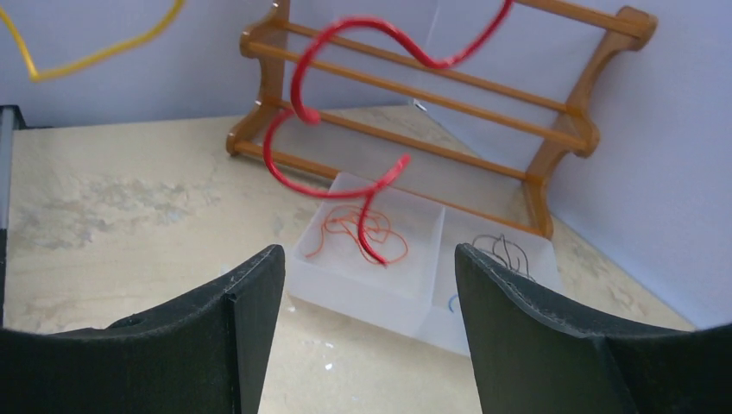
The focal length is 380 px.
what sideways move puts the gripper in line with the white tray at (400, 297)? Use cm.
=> Right: 2.7 cm.
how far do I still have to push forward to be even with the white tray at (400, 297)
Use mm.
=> 79 mm.
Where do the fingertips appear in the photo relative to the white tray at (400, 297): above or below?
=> Above.
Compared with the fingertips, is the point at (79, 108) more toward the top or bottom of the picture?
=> Top.
